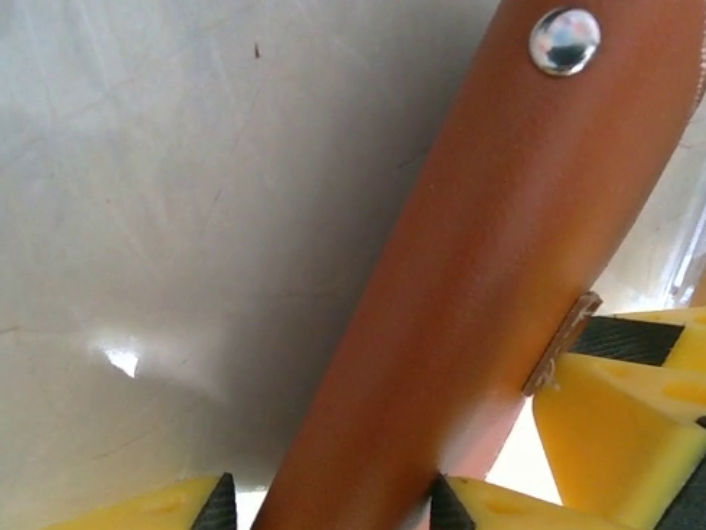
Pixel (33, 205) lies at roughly 6cm from the camera.
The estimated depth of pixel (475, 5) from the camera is 9cm.
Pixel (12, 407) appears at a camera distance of 7cm.
